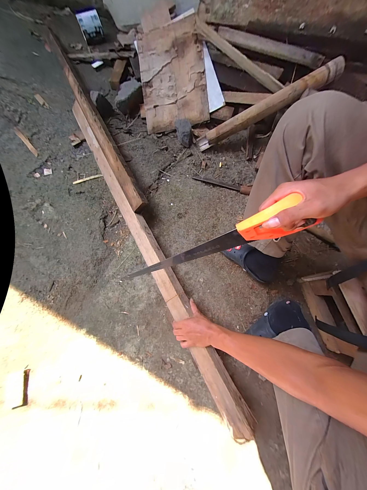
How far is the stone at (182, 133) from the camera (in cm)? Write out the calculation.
Endpoints: (182, 118), (186, 148)
Physical size ≈ 14.9 cm
Size in the image = √((186 - 182)² + (148 - 118)²) = 30 px
Focal length ≈ 160 px
Distance from the camera = focal length × physical size / size in the image = 160 × 14.9 / 30 = 79.5 cm
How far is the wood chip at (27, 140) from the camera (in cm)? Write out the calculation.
Endpoints: (14, 127), (38, 155)
Physical size ≈ 19.8 cm
Size in the image = √((38 - 14)² + (155 - 127)²) = 37 px
Distance from the camera = focal length × physical size / size in the image = 160 × 19.8 / 37 = 85.6 cm
